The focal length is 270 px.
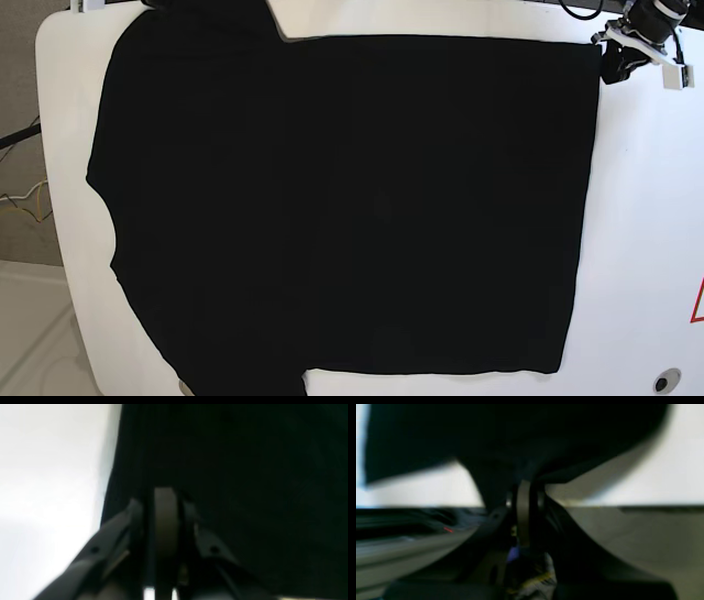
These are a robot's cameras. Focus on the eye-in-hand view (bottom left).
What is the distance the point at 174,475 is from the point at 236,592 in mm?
123

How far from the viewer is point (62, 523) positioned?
0.500 feet

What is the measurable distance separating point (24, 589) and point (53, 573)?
17mm

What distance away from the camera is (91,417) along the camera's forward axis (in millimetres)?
166

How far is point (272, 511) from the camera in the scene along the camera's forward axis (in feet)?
0.698

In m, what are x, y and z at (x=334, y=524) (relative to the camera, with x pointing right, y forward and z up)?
(0.135, 0.236, -0.019)

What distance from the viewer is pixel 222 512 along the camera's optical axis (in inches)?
7.65

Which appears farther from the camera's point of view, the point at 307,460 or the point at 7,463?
the point at 307,460

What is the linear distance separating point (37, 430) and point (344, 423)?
0.249 metres

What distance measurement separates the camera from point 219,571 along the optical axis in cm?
7.6

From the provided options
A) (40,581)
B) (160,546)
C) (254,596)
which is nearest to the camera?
(254,596)

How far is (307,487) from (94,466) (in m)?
0.169

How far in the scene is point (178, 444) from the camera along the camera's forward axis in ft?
0.609

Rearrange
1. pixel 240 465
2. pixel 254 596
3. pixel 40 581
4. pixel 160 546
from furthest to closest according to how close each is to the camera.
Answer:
pixel 240 465 → pixel 40 581 → pixel 160 546 → pixel 254 596

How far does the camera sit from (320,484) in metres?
0.234

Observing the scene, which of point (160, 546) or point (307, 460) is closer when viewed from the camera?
point (160, 546)

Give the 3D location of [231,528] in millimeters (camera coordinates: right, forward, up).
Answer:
(40, 196, -20)

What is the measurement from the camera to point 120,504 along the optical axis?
166 mm

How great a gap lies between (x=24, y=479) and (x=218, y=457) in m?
0.125

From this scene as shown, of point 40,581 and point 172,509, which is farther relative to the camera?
point 40,581

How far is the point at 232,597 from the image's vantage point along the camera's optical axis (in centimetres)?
6.7

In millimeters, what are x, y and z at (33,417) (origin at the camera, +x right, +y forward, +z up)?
(-79, 153, 47)

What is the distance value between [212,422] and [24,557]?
0.148 meters
